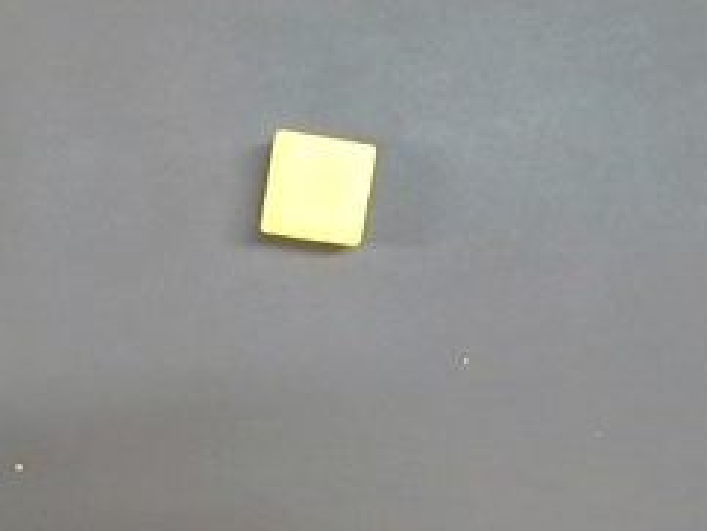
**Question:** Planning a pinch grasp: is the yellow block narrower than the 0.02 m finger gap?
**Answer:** no

